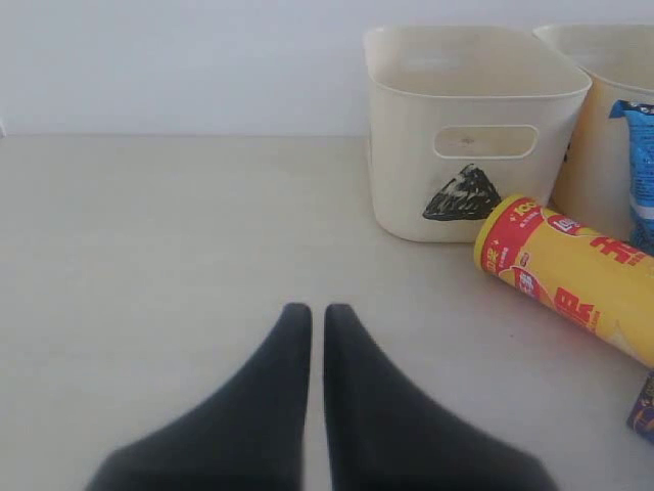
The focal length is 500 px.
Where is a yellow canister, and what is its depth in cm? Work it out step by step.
Pixel: (572, 277)
Opposite edges: (558, 313), (603, 236)
Apparent size = sqrt((603 - 558)**2 + (313 - 236)**2) = 89 px
Physical size ~ 6.2 cm
Depth = focal length * physical size / apparent size = 500 * 6.2 / 89 = 34.8 cm
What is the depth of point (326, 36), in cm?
61.1
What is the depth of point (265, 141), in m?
0.669
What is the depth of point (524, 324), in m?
0.384
